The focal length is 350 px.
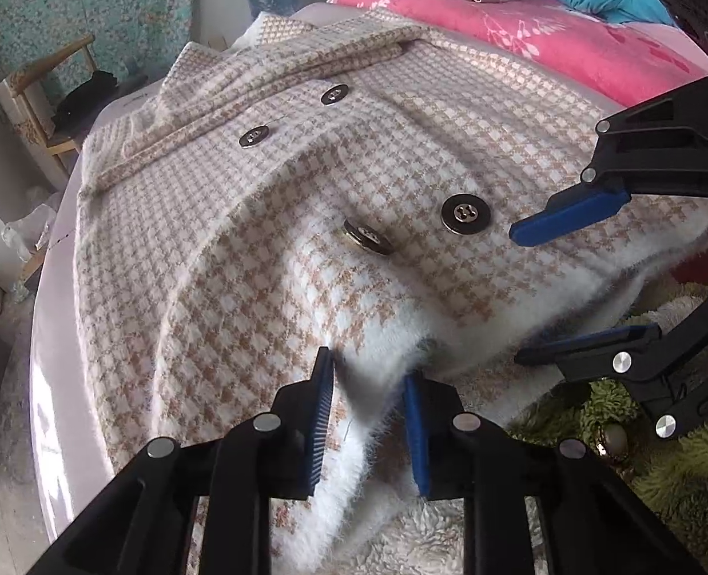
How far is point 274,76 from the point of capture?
0.308 meters

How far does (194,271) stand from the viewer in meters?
0.186

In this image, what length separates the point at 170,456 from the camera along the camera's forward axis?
6.6cm

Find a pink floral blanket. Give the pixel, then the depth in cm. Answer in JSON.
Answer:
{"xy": [537, 34], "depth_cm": 32.8}

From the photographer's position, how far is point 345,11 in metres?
0.533

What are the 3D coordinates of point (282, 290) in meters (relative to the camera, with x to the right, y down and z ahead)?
(-0.037, 0.001, 0.179)

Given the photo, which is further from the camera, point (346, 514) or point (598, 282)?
point (598, 282)

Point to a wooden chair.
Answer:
(32, 116)

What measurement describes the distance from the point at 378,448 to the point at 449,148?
190mm

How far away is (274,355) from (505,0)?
2.609 feet

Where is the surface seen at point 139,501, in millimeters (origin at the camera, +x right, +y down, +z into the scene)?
(-43, 43, 51)

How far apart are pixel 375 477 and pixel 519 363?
75 millimetres

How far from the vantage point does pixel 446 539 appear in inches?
4.03

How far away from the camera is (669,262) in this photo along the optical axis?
0.155 meters

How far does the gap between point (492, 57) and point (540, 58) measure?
0.342 ft

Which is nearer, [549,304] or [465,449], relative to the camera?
[465,449]

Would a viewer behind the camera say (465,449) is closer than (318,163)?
Yes

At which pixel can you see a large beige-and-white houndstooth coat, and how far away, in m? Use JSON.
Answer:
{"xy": [308, 182], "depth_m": 0.214}

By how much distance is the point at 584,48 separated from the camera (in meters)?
0.286

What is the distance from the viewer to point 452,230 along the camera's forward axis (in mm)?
182
